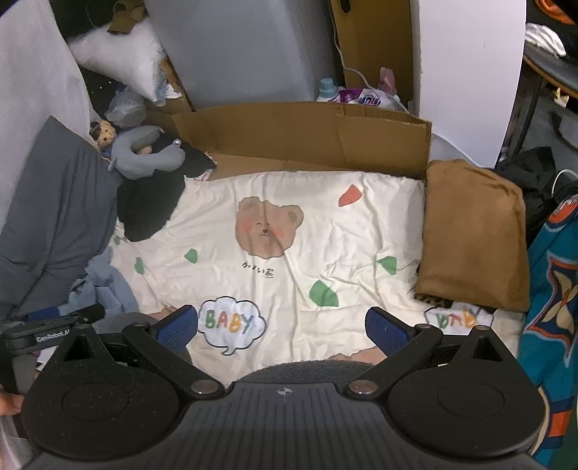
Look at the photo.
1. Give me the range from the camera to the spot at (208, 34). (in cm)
approx. 56.6 centimetres
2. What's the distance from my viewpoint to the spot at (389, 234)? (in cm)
approx. 60.0 centimetres
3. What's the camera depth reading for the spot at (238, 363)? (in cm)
approx. 55.9 centimetres
